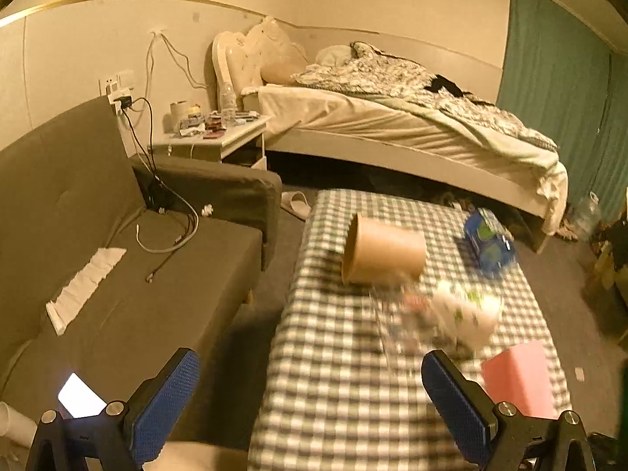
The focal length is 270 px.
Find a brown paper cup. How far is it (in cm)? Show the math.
Location: (382, 253)
Edges: (379, 283), (390, 224)
Size in pixels = sqrt((390 - 379)**2 + (283 - 224)**2) = 60 px
Physical size ~ 6.8 cm
Distance = focal length * physical size / size in pixels = 270 * 6.8 / 60 = 30.6 cm
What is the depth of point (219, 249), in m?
0.683
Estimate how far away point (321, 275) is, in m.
0.346
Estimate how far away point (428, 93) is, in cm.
119.0
